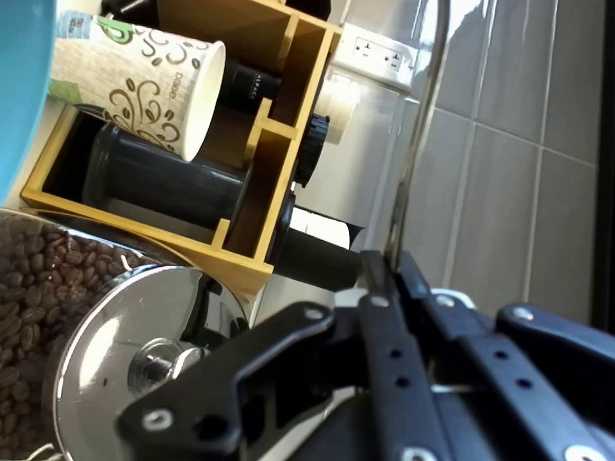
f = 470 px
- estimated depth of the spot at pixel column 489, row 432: 8.5 centimetres
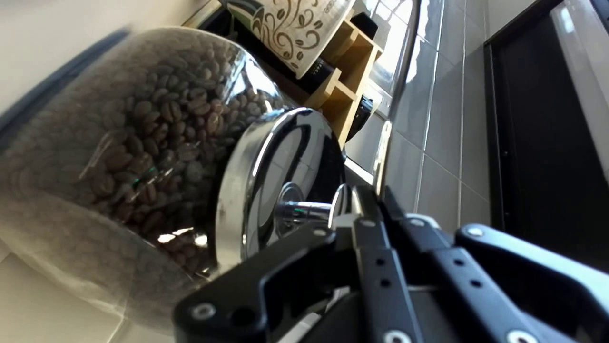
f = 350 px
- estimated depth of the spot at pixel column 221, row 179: 17.3 centimetres
